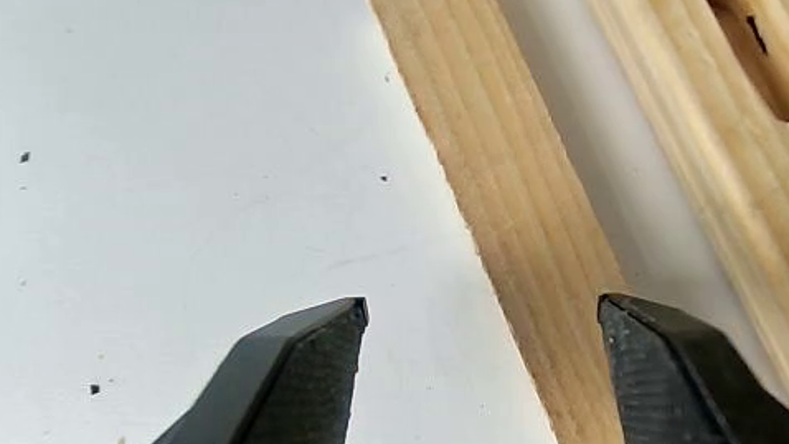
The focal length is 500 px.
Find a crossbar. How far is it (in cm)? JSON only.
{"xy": [519, 228], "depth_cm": 11.1}
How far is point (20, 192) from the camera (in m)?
0.123
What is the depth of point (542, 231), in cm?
11.0
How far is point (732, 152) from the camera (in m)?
0.099
